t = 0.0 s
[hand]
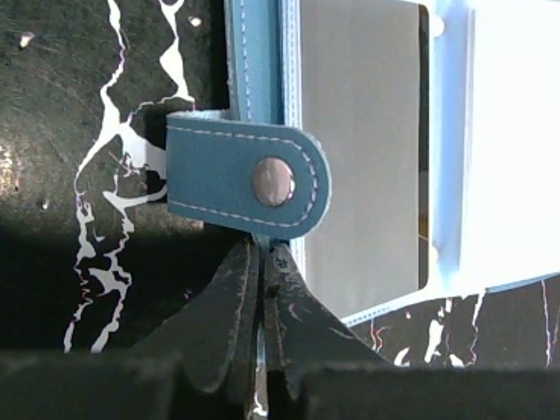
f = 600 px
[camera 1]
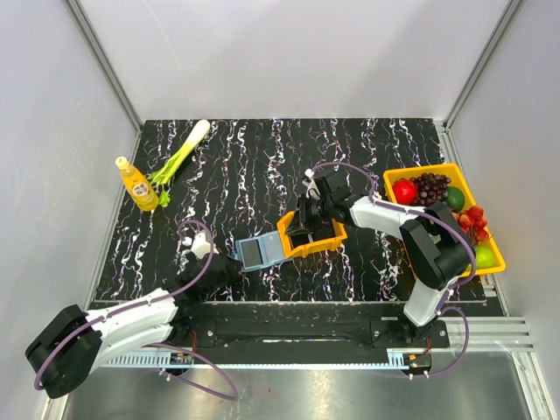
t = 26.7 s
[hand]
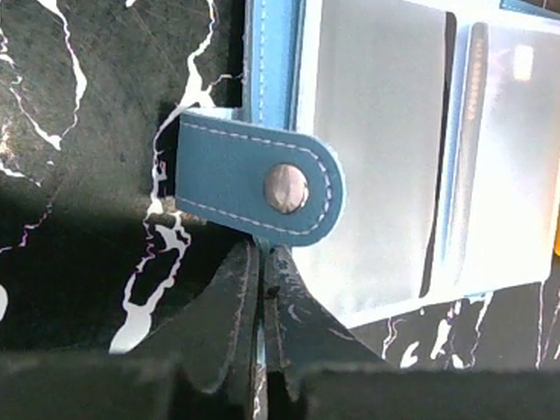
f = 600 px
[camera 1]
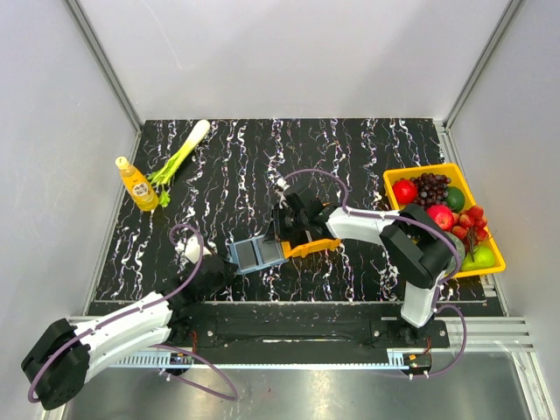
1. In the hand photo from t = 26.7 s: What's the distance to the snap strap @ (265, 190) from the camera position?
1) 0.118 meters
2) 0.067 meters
1)
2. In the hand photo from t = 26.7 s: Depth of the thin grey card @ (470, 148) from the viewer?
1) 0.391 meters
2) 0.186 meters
2)
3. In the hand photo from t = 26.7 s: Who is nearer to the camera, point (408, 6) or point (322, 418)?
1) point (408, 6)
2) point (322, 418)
2)
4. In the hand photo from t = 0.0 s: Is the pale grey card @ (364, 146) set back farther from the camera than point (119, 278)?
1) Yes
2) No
1)
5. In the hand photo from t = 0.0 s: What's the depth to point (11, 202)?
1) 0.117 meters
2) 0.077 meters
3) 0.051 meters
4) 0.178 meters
1)
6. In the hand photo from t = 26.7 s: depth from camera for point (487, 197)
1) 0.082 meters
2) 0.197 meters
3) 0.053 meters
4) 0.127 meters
2)
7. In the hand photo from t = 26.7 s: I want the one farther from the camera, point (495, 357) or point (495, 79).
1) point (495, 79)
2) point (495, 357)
2)
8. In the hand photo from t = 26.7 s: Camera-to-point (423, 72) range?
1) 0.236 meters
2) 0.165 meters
2)
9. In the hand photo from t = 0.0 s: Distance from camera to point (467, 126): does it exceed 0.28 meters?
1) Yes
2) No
2)
